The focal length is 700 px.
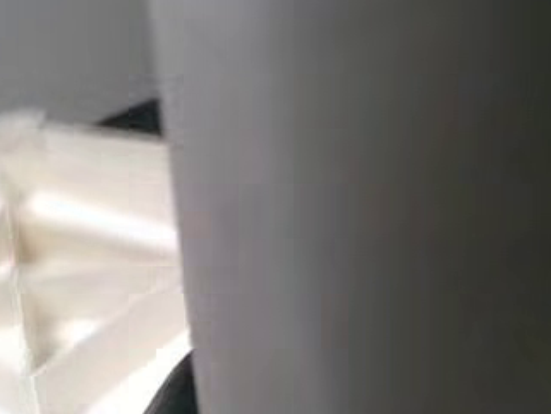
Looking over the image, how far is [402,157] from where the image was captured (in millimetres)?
49

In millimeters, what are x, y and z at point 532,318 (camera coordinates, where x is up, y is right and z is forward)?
(-8, 19, 48)

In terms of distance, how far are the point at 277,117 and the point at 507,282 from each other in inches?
0.82

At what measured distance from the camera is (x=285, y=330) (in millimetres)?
56

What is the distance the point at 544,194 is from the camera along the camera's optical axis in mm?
46

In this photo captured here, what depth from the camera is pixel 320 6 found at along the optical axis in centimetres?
4.8

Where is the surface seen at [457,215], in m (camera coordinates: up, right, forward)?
(-0.001, 0.013, 0.048)

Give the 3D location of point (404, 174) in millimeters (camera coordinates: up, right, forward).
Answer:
(2, 9, 49)

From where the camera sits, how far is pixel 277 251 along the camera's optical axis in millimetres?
56

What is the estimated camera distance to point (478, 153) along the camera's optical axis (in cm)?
4.7

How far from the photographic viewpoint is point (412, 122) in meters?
0.048

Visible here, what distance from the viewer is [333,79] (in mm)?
50

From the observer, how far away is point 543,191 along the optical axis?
0.046 meters

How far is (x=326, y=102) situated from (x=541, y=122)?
1.5cm

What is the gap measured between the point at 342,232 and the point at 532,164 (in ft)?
0.048

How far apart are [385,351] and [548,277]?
13 millimetres
